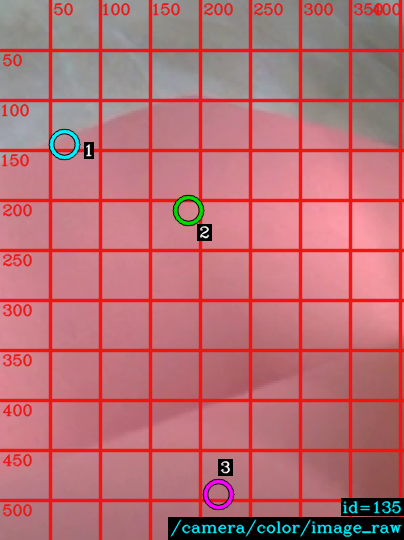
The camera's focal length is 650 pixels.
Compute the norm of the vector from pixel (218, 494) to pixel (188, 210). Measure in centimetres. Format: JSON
{"answer_cm": 4.4}
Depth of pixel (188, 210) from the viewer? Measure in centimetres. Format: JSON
{"answer_cm": 9.3}
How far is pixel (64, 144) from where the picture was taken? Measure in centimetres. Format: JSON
{"answer_cm": 9.4}
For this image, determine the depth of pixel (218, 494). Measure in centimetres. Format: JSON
{"answer_cm": 6.2}
